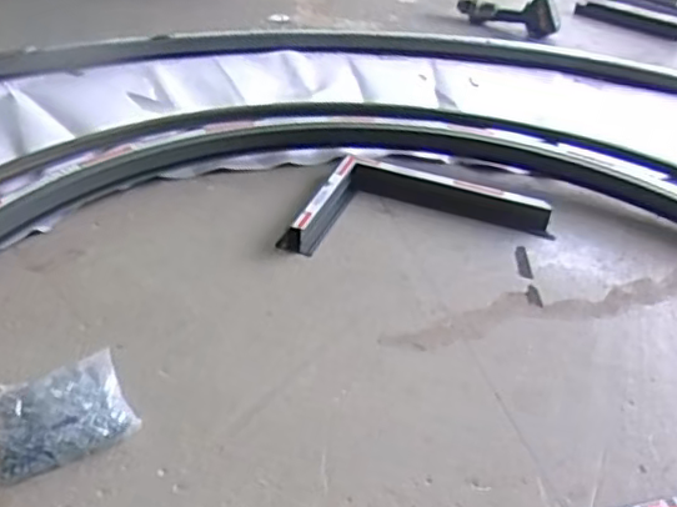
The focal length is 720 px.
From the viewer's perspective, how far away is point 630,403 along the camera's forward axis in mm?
1110

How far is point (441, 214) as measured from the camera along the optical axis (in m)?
1.528

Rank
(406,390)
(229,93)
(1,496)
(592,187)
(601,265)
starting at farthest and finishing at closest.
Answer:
(229,93)
(592,187)
(601,265)
(406,390)
(1,496)

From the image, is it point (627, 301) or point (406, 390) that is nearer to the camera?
point (406, 390)

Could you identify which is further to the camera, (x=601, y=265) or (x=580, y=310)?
(x=601, y=265)

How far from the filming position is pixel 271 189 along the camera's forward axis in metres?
1.564

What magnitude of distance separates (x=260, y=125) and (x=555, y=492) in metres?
1.025

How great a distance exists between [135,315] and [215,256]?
199 millimetres

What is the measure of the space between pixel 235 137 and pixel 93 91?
55.1cm

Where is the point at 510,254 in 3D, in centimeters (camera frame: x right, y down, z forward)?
(34.5, 0.1, 143.3)

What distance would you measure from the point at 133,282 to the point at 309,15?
1.641 meters

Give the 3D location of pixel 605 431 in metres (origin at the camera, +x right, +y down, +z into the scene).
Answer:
(0.402, 0.268, 1.064)

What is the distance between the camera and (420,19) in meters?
2.525

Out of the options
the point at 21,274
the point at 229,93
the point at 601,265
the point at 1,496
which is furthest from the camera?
the point at 229,93

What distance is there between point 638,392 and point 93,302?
896 mm

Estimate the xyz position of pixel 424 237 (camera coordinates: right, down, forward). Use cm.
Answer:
(17.3, -3.1, 145.2)

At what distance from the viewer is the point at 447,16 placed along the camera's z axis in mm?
2566

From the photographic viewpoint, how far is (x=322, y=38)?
2262 millimetres

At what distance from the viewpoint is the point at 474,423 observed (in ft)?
3.433

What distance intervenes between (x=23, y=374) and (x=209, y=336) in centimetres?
27.9

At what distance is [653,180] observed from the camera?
1613 mm

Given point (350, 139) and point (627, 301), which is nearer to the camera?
point (627, 301)

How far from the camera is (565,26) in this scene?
2.577m
